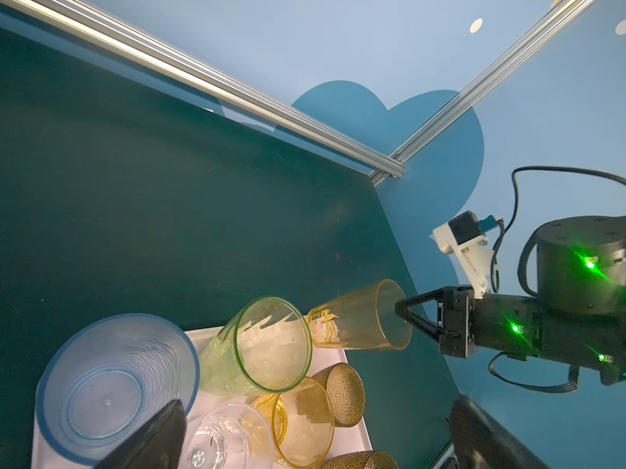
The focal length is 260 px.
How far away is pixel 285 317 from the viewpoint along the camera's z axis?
0.886 feet

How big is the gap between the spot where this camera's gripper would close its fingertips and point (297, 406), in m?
0.27

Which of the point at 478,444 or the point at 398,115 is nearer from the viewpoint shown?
the point at 478,444

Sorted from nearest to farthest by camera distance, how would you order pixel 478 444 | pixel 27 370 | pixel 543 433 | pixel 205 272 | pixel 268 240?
pixel 478 444 < pixel 27 370 < pixel 205 272 < pixel 268 240 < pixel 543 433

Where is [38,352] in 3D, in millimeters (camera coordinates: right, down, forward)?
(-250, 100, 236)

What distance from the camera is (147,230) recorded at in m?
0.35

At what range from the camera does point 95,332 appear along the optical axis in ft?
0.55

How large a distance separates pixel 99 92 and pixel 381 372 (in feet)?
2.09

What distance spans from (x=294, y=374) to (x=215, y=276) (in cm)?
19.3

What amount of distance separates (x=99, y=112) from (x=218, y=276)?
0.884 feet

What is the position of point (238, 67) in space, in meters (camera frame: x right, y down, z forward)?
(-0.133, -0.275, 0.499)

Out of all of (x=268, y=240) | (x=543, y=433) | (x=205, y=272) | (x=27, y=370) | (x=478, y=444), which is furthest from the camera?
(x=543, y=433)

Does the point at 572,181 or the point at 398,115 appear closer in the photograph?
the point at 572,181

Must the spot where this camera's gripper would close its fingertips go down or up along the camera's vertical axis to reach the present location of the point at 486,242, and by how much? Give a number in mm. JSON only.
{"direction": "up", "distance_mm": 50}

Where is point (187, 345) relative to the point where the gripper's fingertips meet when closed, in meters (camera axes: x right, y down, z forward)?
(-0.093, 0.017, 0.100)

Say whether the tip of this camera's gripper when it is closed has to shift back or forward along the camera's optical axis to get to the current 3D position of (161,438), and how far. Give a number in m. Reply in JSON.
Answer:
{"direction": "back", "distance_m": 0.017}

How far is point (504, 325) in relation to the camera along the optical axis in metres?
0.26

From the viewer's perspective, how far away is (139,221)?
350 millimetres

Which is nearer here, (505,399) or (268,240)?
(268,240)

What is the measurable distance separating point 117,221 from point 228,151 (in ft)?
0.79

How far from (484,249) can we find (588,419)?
537 millimetres

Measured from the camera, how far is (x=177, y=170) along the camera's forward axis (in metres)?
0.42

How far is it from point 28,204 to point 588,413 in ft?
3.17

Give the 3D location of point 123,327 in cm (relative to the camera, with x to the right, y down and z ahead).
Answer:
(-13.4, 6.2, 18.3)

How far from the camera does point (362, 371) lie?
0.47m

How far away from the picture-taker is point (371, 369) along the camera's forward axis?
48.7cm

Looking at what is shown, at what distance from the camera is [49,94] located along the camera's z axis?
14.05 inches
